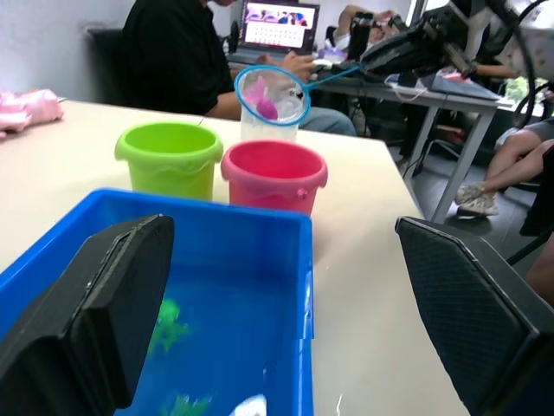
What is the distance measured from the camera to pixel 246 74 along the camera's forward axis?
0.430m

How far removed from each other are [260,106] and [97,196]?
23.3 cm

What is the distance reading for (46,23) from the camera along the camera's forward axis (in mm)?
785

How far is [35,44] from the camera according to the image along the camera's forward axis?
2.514 feet

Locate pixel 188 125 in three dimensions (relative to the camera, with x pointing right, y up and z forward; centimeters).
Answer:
(-10.8, 10.3, 42.9)

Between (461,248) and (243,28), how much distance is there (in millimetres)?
1667

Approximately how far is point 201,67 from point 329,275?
2.664 ft

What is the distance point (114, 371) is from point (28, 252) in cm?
21.4

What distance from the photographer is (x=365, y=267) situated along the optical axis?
0.374m

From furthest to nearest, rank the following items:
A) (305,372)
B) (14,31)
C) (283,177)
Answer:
(14,31), (283,177), (305,372)

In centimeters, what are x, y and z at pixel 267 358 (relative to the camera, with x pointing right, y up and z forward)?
(-0.5, -11.1, 24.9)

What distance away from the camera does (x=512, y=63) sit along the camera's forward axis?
1.165 ft

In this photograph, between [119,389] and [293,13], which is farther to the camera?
[293,13]

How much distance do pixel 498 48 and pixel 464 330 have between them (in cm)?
39.3

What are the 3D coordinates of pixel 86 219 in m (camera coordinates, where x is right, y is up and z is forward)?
(-0.153, -0.010, 0.278)

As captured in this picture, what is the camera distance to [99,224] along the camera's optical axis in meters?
0.298

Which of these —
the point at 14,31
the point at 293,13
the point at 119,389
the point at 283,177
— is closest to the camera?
the point at 119,389

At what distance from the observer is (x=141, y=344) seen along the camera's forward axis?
71mm

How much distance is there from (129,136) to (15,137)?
13.68 inches

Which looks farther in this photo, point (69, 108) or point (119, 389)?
point (69, 108)

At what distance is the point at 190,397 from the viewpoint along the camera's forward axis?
0.216 meters

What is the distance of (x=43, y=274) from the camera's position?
0.773 feet

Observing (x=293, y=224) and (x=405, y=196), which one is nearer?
(x=293, y=224)
